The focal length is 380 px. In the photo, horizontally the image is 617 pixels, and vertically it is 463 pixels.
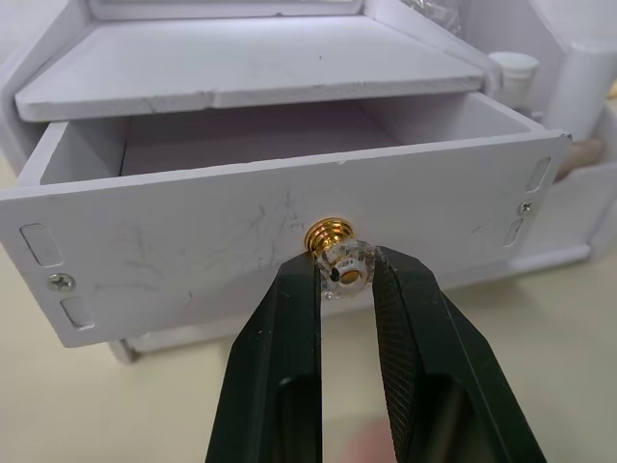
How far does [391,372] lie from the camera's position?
73 millimetres

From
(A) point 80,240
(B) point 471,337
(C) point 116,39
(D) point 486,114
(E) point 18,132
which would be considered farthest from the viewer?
(C) point 116,39

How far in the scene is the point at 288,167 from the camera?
0.09 metres

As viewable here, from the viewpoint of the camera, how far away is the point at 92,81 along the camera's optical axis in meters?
0.12

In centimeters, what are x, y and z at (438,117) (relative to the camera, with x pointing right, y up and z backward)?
(5.6, 4.8, -16.2)

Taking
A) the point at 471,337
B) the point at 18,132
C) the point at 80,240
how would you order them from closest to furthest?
1. the point at 471,337
2. the point at 80,240
3. the point at 18,132

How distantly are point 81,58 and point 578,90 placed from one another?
22.7cm

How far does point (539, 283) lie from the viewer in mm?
224

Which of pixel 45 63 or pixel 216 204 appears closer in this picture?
pixel 216 204

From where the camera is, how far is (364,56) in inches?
6.27

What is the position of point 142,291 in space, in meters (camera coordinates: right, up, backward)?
(-0.043, -0.016, -0.099)

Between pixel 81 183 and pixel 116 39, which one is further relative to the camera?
pixel 116 39

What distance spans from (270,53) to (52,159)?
0.337 feet

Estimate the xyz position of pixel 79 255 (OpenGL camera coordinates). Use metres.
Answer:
(-0.053, -0.006, -0.088)

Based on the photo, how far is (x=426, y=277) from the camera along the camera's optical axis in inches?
3.10

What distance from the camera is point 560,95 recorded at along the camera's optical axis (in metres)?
0.19

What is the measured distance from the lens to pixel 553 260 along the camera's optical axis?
0.22 meters

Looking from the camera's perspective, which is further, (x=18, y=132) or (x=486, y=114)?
(x=486, y=114)

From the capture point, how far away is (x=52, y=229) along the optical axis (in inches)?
3.26

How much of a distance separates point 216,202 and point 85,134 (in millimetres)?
68

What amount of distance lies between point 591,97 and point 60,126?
22.9 centimetres

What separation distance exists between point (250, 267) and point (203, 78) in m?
0.07
